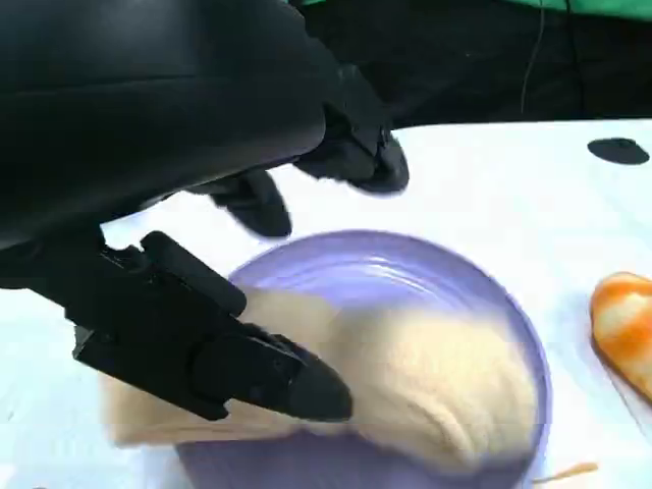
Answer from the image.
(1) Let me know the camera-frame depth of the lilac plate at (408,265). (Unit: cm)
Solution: It's roughly 29.7 centimeters from the lens.
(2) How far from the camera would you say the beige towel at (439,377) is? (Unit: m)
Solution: Approximately 0.164 meters.
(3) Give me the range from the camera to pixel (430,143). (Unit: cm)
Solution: 46.1 centimeters from the camera.
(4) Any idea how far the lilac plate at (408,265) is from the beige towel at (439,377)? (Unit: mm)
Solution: About 139 millimeters apart.
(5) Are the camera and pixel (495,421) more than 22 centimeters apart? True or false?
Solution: false
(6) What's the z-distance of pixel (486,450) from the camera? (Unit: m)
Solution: Looks like 0.163 meters.
